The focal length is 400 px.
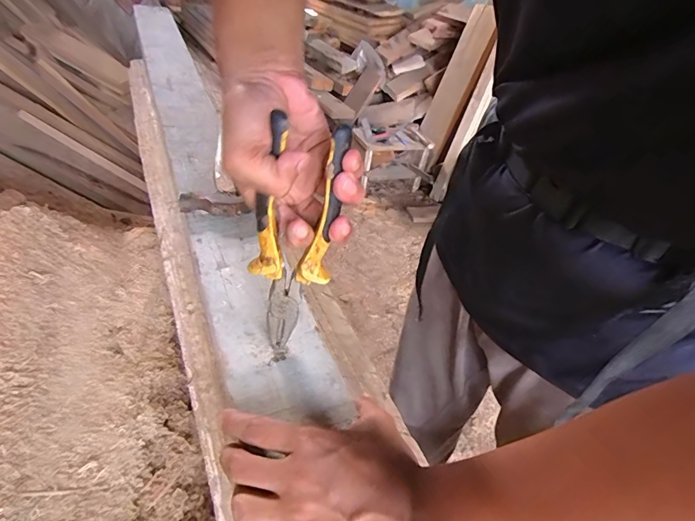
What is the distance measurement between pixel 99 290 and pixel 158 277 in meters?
0.087

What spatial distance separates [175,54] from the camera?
866mm

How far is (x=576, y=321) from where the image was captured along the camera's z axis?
1.194 ft

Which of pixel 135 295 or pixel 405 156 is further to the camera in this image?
pixel 405 156

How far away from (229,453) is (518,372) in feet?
1.117

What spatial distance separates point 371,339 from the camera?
148.6 cm

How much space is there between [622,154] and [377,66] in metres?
2.743

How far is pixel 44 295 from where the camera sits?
0.563 metres

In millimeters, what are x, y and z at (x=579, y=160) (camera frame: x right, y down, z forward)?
(150, -65, 255)

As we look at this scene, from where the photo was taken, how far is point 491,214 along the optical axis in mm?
355

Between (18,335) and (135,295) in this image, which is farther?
(135,295)

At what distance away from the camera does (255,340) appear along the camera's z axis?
37.2 centimetres

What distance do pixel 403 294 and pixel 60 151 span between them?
1390 millimetres

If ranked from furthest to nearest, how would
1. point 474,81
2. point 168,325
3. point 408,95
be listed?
point 408,95
point 474,81
point 168,325

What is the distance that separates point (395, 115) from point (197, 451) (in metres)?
2.295

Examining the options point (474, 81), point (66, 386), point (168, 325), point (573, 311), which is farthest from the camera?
point (474, 81)

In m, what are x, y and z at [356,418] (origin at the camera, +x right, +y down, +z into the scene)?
(0.007, 0.131, 0.333)

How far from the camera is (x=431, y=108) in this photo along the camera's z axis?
2.351 meters

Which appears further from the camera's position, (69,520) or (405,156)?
(405,156)

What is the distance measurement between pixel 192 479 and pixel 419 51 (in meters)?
2.719

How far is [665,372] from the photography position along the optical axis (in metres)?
0.341

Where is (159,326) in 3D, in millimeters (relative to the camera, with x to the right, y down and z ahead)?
(-285, 99, 602)

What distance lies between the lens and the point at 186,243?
0.520m
